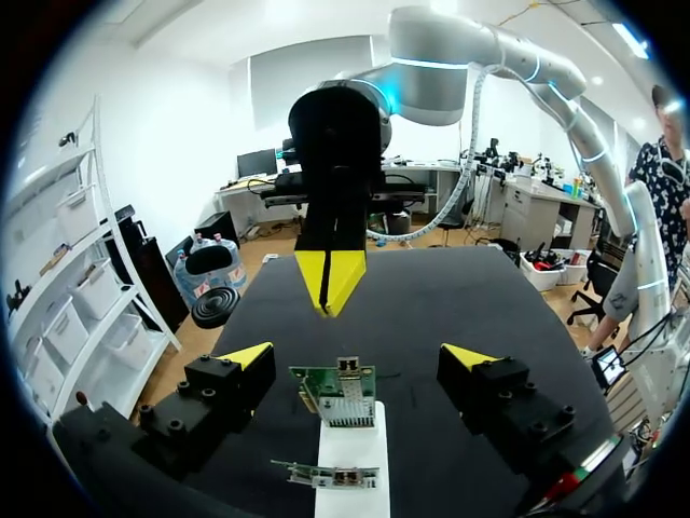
### Which one's further back, the spot at (230, 232) or the spot at (199, 244)?
spot at (230, 232)

### Which one's further back, the spot at (437, 236) or the spot at (238, 233)?
spot at (238, 233)

### Which one's further back, the spot at (374, 323) or the spot at (499, 196)?
spot at (499, 196)

### what is distance between the spot at (499, 196) and the spot at (374, 323)
Use m.
2.43

